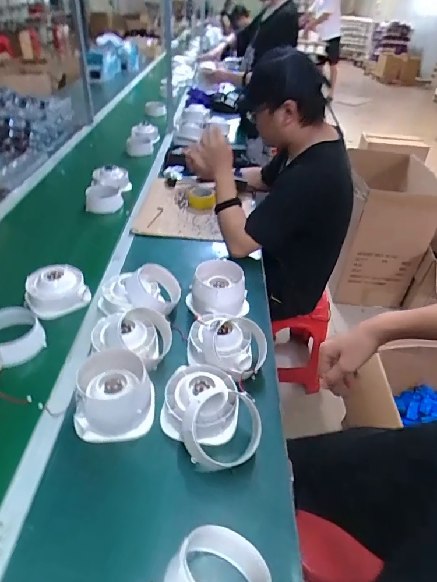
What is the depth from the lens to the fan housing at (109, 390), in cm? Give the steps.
Edge pixels: (112, 349), (112, 443)
Actual size parallel to the image plane ≈ 16.6 cm
Apparent size = 443 − 349 = 94 px
Focal length ≈ 380 px
Distance from the camera = focal length × actual size ÷ apparent size = 380 × 16.6 ÷ 94 = 67.1 cm
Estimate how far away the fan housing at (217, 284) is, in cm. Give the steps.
Edge pixels: (186, 296), (246, 296)
Actual size parallel to the image plane ≈ 14.3 cm
Apparent size = 246 − 186 = 60 px
Distance from the camera = focal length × actual size ÷ apparent size = 380 × 14.3 ÷ 60 = 90.6 cm
